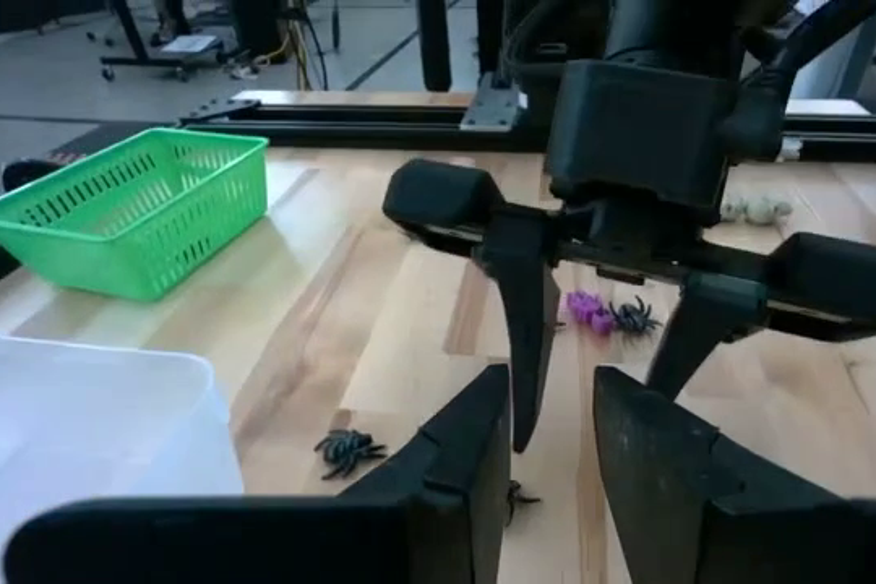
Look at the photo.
1. Quick question: does the black spider at (347, 446) need to move left to line up with the motionless gripper? Reply YES or NO.
NO
2. Gripper needs clearance from the green bin at (117, 236). Right or left?
right
3. If the green bin at (117, 236) were slid to the black spider at (347, 446), which way would it move in the image, down or up?
down
